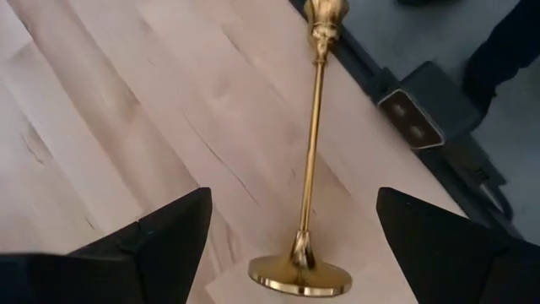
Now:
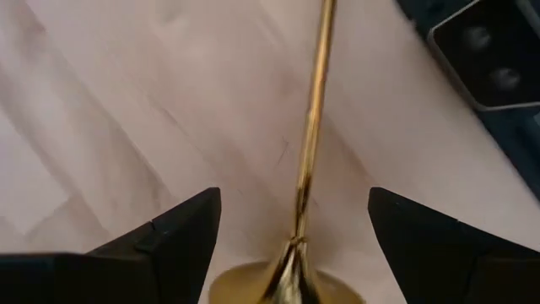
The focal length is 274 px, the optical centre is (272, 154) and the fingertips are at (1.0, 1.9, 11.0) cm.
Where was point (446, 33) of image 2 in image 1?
[385, 105]
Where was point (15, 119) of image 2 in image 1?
[112, 156]
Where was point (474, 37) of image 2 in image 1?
[397, 109]
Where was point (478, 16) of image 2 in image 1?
[398, 98]
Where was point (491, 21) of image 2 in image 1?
[403, 102]
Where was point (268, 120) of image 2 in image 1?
[282, 157]
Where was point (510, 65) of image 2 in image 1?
[417, 124]
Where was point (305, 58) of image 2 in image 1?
[305, 119]
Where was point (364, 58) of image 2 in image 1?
[341, 119]
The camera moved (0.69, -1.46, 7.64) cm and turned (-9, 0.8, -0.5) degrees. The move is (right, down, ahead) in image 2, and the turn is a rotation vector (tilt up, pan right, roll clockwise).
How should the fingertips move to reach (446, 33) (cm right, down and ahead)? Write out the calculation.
Same point in image 1: (385, 105)
Lens distortion: small
With the camera's turn undone = (385, 105) rotated by (9, -0.8, 0.5) degrees = (386, 60)
Parallax in x = 386 - 446 = -60 px
Pixels from centre = 386 - 272 = 114 px
Depth = (focal length * move right - pixels from centre * move ahead) / parallax = (274 * 0.69 - 114 * 7.64) / (-60) = (189.06 - 870.96) / (-60) = -681.9 / (-60) = 11.4 cm
Right of the camera ~ 7.4 cm
Down from the camera ~ -5.1 cm
From the fingertips = (right, down, depth) - fingertips = (7.4, -5.1, 11.4) - (1.0, 1.9, 11.0) = (6.4, -7.0, 0.4) cm
Between the fingers? no
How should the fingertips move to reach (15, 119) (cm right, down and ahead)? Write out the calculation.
Same point in image 1: (112, 156)
Lens distortion: small
With the camera's turn undone = (112, 156) rotated by (9, -0.8, 0.5) degrees = (105, 111)
Parallax in x = 105 - 15 = 90 px
Pixels from centre = 105 - 272 = -167 px
Depth = (focal length * move right - pixels from centre * move ahead) / parallax = (274 * 0.69 - (-167) * 7.64) / 90 = (189.06 - (-1275.88)) / 90 = 1464.94 / 90 = 16.3 cm
Right of the camera ~ -15.5 cm
Down from the camera ~ -2.1 cm
From the fingertips = (right, down, depth) - fingertips = (-15.5, -2.1, 16.3) - (1.0, 1.9, 11.0) = (-16.5, -4.0, 5.3) cm
Between the fingers? no
